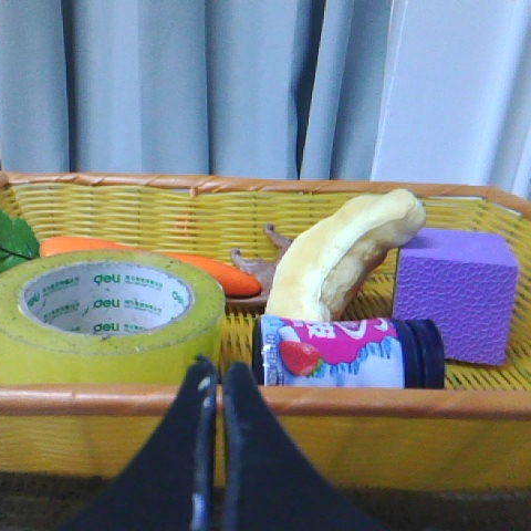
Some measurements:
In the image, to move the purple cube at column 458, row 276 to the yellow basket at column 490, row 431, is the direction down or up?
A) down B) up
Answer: A
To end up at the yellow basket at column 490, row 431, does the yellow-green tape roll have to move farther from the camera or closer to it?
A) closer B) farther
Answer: A
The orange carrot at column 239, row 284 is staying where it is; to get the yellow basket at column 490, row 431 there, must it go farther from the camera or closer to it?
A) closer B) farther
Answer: B
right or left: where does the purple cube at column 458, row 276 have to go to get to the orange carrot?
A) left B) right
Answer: A
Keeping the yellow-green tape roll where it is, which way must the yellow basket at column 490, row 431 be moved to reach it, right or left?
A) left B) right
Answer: A
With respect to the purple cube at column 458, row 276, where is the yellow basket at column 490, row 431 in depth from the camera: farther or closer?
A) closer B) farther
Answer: A
